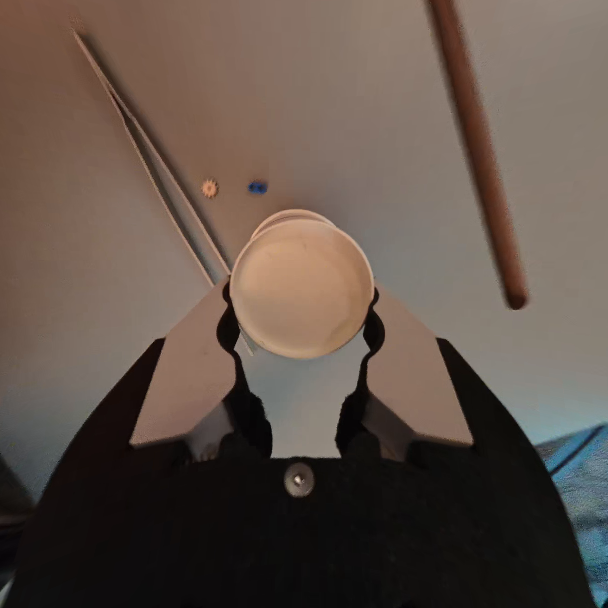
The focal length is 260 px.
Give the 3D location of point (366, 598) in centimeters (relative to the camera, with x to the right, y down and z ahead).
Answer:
(0.9, 4.3, 3.7)

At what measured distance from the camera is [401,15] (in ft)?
0.64

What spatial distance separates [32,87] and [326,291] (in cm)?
31.9

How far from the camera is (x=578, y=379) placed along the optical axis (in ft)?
0.82

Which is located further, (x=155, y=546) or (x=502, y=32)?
(x=502, y=32)

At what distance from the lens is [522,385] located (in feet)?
0.84

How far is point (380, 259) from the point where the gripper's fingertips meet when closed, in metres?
0.11

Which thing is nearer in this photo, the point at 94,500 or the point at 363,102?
the point at 94,500

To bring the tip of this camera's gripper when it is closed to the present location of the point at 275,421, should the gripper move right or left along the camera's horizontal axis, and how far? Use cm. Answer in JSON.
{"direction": "left", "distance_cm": 3.0}

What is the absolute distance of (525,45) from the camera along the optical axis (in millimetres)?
195

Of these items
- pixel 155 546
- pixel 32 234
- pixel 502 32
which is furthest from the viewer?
pixel 32 234

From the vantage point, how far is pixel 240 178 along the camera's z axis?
0.741 ft

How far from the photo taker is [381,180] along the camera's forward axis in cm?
22.1

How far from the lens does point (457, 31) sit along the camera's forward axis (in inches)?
7.68

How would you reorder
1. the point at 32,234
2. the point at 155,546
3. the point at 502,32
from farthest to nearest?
the point at 32,234 → the point at 502,32 → the point at 155,546

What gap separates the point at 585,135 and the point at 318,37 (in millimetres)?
228

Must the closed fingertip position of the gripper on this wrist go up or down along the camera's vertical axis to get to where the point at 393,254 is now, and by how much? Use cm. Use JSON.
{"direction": "up", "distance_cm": 3.1}

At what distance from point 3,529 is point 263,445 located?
35.1cm

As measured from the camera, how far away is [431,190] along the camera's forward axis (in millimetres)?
221

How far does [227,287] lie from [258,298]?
0.02 metres

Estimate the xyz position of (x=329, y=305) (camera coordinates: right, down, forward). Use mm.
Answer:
(11, 1, 107)

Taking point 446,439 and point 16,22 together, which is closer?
point 446,439

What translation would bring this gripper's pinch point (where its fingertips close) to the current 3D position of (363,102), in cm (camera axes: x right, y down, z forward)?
(5.0, -15.0, 5.7)

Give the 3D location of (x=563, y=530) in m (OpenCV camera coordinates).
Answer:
(0.047, 0.041, 0.046)

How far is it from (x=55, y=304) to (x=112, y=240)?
0.09 metres

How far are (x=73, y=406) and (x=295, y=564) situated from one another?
357 mm

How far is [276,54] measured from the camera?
0.20 meters
